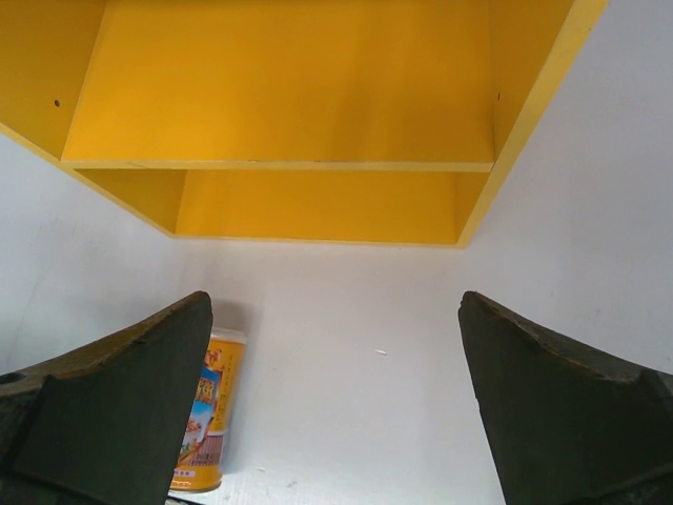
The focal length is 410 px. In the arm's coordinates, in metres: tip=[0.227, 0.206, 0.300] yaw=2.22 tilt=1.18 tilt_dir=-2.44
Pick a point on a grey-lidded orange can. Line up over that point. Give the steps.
Grey-lidded orange can: at (197, 472)
Spot straight below the gripper: (369, 347)
Gap right in the image ≈ -0.152 m
Gap up in the image ≈ -0.112 m
Image right, in the arm's axes = (cos(yaw), sin(yaw)) = (cos(2.22), sin(2.22)) = (-0.605, 0.797)
Image up, in the arm's axes = (-sin(yaw), cos(yaw)) = (-0.797, -0.605)
Move = gap right · image right + gap up · image up = -0.152 · (-0.605, 0.797) + (-0.112) · (-0.797, -0.605) = (0.181, -0.053) m
Target = tip + move = (0.227, 0.206) + (0.181, -0.053) = (0.408, 0.153) m
Distance to move = √(0.181² + (-0.053)²) = 0.189 m
Lined up before the move (within 0.02 m)? 0.189 ≥ 0.02, so no
